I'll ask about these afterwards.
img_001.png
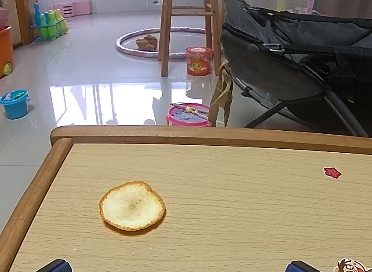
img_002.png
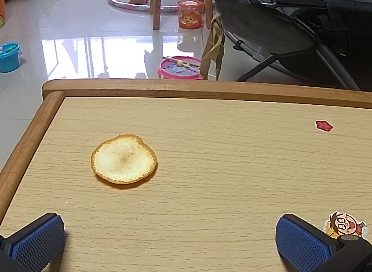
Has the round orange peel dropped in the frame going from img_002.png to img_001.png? Yes.
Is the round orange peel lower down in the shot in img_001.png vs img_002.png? Yes.
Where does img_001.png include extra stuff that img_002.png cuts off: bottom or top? Top.
